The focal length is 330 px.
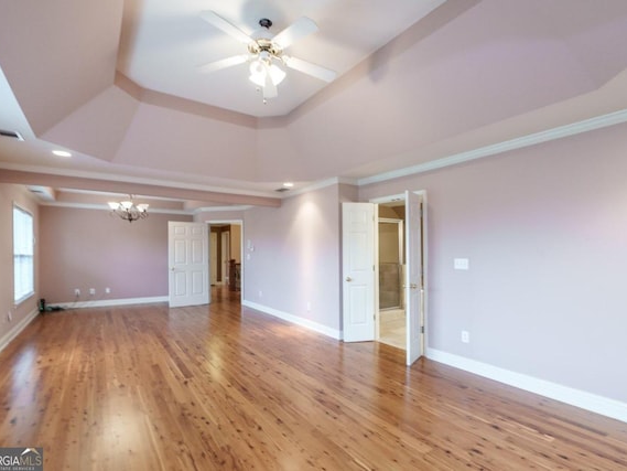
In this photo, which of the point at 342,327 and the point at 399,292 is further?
the point at 399,292

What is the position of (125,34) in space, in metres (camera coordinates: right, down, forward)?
(-1.48, -1.58, 2.64)

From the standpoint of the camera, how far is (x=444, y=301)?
13.1 feet

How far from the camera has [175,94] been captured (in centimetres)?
367

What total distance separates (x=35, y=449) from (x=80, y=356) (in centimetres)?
225

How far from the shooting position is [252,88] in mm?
3505

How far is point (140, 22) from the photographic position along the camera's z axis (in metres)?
2.50

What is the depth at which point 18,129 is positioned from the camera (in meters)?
3.03

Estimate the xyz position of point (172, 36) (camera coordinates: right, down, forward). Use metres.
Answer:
(-1.13, -1.59, 2.68)

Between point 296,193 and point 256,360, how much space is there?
3103 mm

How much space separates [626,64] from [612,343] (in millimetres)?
2183

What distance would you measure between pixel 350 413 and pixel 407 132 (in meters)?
2.77

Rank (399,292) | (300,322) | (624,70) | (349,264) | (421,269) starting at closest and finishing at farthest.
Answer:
(624,70) → (421,269) → (349,264) → (300,322) → (399,292)

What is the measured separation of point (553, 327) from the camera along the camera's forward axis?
3032 millimetres

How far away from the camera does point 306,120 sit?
3.97 meters

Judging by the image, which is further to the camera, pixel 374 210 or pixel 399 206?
pixel 399 206

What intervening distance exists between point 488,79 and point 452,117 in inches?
19.7

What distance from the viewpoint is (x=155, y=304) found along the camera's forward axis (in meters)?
8.22

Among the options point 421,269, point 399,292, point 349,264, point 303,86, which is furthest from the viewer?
point 399,292

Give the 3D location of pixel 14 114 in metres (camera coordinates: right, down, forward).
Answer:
(-2.36, -0.96, 2.69)

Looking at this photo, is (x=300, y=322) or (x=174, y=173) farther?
(x=300, y=322)

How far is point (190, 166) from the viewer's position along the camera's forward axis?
4589 millimetres

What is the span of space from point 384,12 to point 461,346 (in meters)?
3.49
